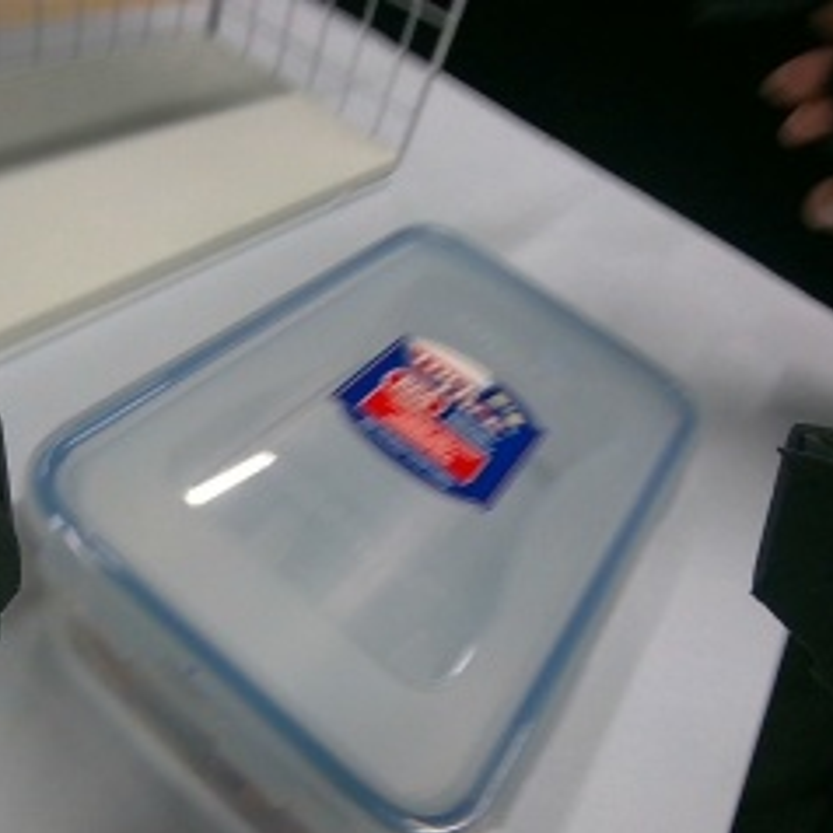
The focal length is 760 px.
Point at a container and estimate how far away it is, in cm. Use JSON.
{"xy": [344, 512], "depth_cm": 18.4}
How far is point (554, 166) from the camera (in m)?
0.52
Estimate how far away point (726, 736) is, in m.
0.25
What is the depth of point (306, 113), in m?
0.44
